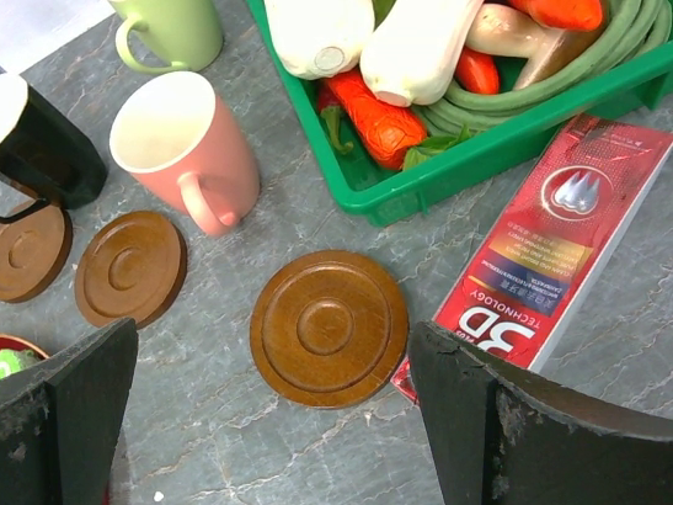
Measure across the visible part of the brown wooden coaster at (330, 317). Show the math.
Real size ≈ 10.7 cm
Opposite edges: (329, 250), (329, 407)
Size in the image = 407 − 250 = 157 px
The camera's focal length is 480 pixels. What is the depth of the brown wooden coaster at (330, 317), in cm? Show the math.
Distance from the camera = focal length × real size ÷ size in the image = 480 × 10.7 ÷ 157 = 32.7 cm
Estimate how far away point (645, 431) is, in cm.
6.5
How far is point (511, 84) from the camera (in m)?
0.342
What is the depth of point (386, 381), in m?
0.299
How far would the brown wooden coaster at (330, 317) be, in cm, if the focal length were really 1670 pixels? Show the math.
Distance from the camera = focal length × real size ÷ size in the image = 1670 × 10.7 ÷ 157 = 113.8 cm
